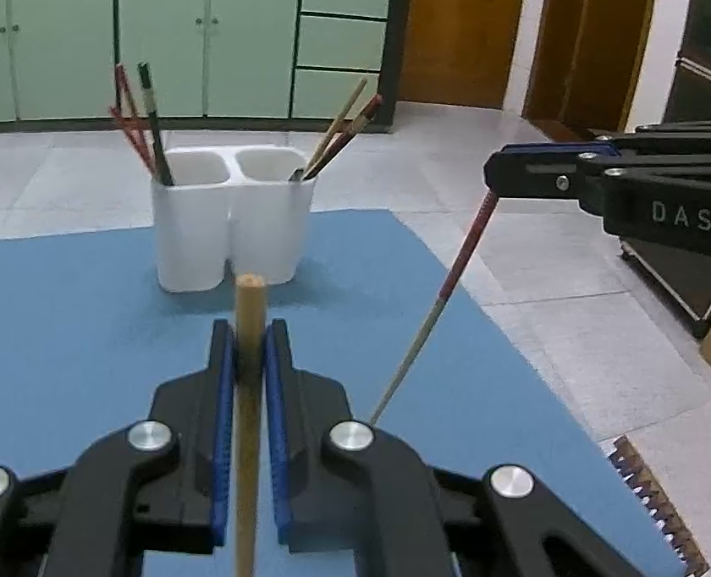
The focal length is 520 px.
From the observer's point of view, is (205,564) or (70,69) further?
(70,69)

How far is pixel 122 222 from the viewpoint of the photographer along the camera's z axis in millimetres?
1439

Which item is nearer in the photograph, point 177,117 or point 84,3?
point 84,3

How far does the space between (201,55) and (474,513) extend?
2135 mm

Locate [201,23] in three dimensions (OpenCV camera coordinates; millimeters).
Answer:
(-581, -1039, 1786)

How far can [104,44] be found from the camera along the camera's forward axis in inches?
68.07

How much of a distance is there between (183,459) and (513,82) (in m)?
3.24

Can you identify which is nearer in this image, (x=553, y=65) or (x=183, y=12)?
(x=183, y=12)

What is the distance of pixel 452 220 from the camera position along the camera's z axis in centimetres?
176.2

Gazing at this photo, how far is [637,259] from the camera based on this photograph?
5.762 ft

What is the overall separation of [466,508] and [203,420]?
47 mm

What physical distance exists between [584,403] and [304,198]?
0.99 metres

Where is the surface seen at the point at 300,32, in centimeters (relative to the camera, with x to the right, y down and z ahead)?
(-19.3, -102.9, 191.7)

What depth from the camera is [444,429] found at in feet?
1.36

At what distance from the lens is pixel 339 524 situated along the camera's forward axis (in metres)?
0.07

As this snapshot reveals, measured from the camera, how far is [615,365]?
1285mm

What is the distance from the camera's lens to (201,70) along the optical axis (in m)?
1.91
